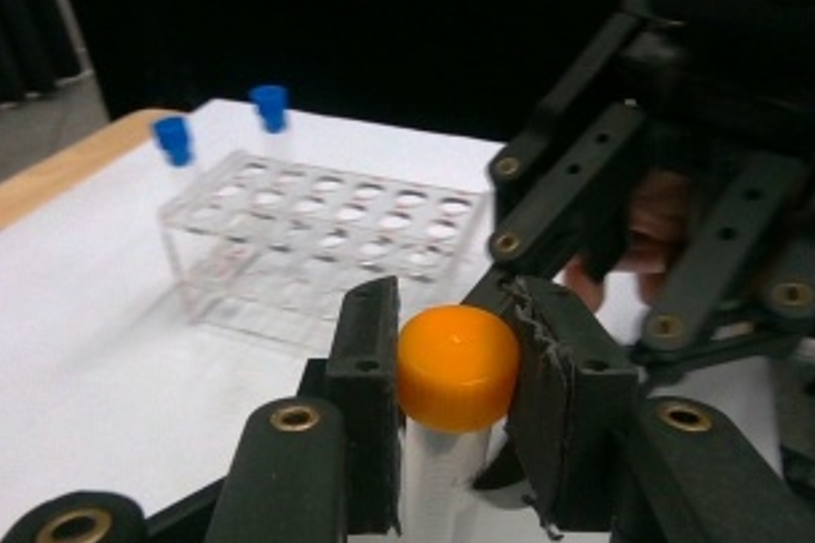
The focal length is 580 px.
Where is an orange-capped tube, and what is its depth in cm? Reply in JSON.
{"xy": [458, 346], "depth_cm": 10.1}
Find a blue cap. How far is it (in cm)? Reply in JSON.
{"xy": [268, 94], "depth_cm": 29.4}
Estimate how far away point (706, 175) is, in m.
0.145
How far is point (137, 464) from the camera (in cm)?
26.2
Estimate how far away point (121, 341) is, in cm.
32.4
